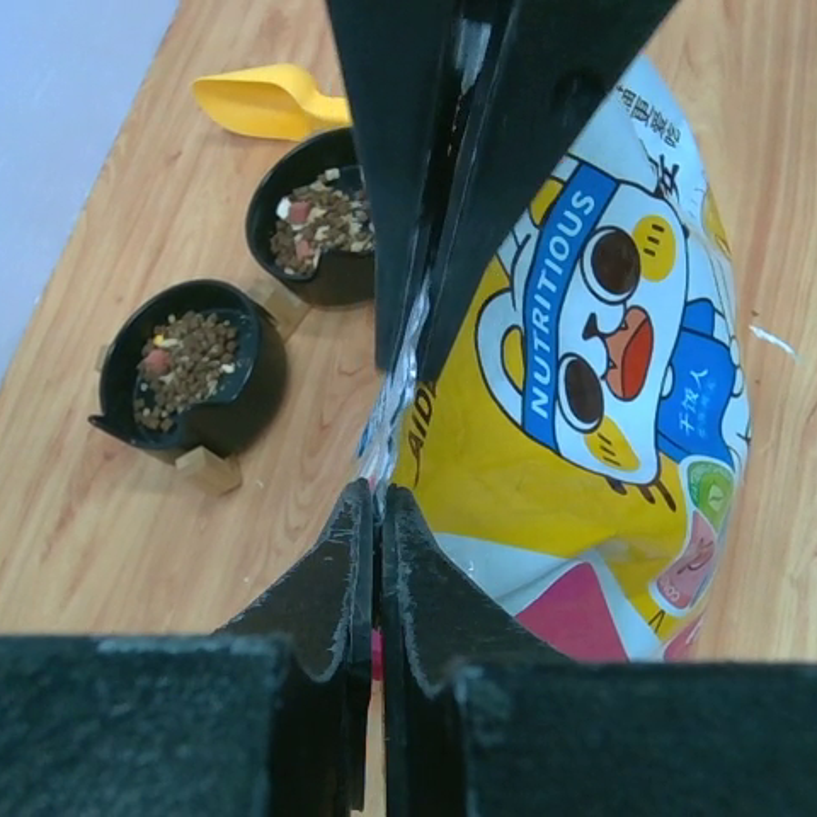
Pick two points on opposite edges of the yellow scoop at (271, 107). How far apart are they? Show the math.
True size ≈ 5.7 cm
Edge pixels: (265, 67), (277, 138)
Size in the image = √((277 - 265)² + (138 - 67)²) = 72 px
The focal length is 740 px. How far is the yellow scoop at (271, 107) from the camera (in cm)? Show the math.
Distance = focal length × true size / size in the image = 740 × 5.7 / 72 = 58.6 cm
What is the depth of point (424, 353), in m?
0.16
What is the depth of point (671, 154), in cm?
28.5
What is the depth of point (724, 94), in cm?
48.0
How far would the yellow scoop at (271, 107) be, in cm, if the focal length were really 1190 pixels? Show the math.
Distance = focal length × true size / size in the image = 1190 × 5.7 / 72 = 94.2 cm
